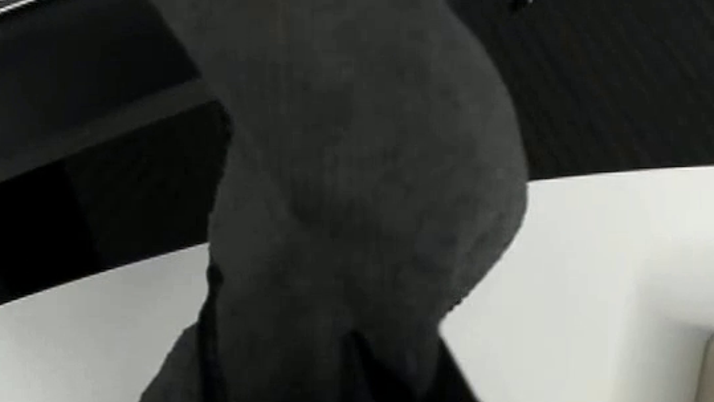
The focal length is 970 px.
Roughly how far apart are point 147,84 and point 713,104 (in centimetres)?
116.3

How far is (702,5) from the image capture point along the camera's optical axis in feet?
4.721

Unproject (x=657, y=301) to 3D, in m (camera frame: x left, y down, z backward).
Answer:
(-0.122, 0.043, -0.422)

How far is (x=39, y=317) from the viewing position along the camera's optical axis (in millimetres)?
390

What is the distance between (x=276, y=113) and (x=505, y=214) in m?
0.041

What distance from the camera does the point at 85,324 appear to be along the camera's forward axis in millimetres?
391

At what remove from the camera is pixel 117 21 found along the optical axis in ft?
1.137

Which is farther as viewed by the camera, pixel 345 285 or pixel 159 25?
pixel 159 25

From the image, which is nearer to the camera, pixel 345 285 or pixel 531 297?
pixel 345 285

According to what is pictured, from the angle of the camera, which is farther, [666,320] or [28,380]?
[666,320]

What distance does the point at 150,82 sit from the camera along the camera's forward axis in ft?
1.103

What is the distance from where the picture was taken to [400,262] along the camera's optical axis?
0.495ft

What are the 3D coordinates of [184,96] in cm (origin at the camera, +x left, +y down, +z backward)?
(6.1, -3.7, -34.0)

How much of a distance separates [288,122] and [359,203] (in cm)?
1.6

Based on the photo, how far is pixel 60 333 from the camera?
1.272 feet

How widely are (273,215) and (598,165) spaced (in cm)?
120.1

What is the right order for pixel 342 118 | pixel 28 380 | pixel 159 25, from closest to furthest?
pixel 342 118 → pixel 159 25 → pixel 28 380

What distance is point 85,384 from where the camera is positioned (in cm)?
38.0

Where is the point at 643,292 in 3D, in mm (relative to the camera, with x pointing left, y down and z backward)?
(-117, 39, -423)

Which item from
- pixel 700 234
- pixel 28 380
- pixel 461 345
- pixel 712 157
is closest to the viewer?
pixel 28 380

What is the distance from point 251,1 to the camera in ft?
0.472

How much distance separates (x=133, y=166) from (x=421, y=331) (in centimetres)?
112.7
